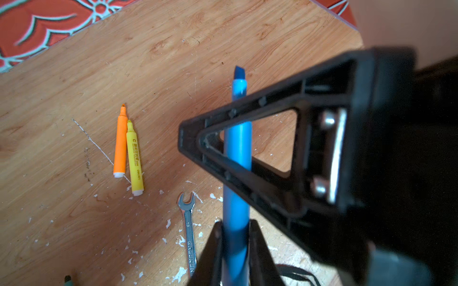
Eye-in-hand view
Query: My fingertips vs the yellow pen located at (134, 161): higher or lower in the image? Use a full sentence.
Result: In the image, the fingertips appear lower than the yellow pen located at (134, 161).
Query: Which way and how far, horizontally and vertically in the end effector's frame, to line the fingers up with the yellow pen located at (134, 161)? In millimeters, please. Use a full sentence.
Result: The alignment correction needed for the yellow pen located at (134, 161) in the gripper's own frame is 152 millimeters to the left and 57 millimeters down.
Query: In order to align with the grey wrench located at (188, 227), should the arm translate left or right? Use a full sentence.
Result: Relative to the end effector, the grey wrench located at (188, 227) falls on the left.
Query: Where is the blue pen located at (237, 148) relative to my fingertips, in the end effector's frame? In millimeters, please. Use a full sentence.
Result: The TCP reaches the blue pen located at (237, 148) after a tool-frame translation of 3 millimeters to the right, 47 millimeters up and 9 millimeters forward.
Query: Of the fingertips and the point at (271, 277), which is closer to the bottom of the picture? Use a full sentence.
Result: The point at (271, 277) is closer to the bottom edge than the fingertips.
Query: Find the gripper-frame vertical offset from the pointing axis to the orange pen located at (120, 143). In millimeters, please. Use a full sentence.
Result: In gripper coordinates, the vertical correction needed to align with the orange pen located at (120, 143) is 39 millimeters down.
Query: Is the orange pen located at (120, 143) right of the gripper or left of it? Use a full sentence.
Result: Relative to my fingers, the orange pen located at (120, 143) is on my left.
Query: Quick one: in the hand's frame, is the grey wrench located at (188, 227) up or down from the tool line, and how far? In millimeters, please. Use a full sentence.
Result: The gripper's vertical error to the grey wrench located at (188, 227), expressed in its own frame, is 125 millimeters down.
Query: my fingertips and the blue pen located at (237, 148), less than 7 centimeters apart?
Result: Yes.
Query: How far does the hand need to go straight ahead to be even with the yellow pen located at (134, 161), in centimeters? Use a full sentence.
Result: In the pointing direction, the distance still to close between the jaws and the yellow pen located at (134, 161) is 15.1 centimeters.
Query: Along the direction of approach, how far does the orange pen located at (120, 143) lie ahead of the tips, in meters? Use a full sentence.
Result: Ignoring sideways offset, the orange pen located at (120, 143) is ahead of the fingertips along the gripper's pointing direction by 0.172 meters.
